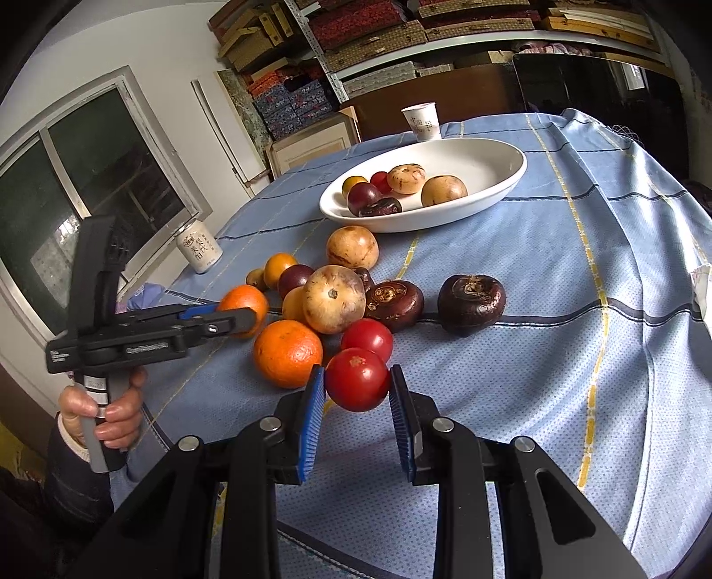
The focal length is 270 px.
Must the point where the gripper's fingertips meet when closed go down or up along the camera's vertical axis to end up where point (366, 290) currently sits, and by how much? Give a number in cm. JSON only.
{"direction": "up", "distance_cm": 4.7}

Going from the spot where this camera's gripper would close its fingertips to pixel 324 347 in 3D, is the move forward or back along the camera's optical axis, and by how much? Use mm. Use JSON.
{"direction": "forward", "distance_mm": 58}

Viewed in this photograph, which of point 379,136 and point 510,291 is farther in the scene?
point 379,136

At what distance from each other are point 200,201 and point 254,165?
44.1cm

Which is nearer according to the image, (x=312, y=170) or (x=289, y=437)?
(x=289, y=437)

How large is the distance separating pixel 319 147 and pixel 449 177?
1.393m

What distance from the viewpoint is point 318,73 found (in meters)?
1.189

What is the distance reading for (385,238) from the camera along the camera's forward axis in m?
0.269

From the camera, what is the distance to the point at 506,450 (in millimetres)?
65

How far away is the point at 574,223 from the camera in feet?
0.590

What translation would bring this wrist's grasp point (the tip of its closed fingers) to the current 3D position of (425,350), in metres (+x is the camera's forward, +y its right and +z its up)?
(0.034, 0.040, 0.008)

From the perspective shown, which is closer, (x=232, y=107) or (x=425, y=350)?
(x=425, y=350)

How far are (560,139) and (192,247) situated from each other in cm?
64.7

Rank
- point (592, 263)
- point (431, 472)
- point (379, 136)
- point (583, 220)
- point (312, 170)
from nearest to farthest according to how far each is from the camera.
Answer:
point (431, 472) → point (592, 263) → point (583, 220) → point (312, 170) → point (379, 136)

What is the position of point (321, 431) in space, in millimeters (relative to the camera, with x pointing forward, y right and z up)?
(142, -20, -72)

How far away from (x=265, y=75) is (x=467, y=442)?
1978 mm

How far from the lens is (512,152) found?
0.254 meters

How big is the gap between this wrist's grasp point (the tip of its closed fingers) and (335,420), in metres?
0.037

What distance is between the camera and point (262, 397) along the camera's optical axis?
0.577ft

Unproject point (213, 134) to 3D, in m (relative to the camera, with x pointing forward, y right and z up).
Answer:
(1.225, -0.853, 1.001)

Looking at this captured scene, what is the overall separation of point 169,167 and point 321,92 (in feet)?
3.138

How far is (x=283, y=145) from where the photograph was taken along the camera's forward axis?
1441 millimetres

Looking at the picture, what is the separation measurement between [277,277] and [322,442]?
166mm

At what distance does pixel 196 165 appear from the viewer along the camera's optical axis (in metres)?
1.196

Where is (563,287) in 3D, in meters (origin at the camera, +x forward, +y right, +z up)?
(0.148, 0.140, 0.011)

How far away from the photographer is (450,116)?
3.378 feet

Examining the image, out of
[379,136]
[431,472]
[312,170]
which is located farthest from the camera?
[379,136]
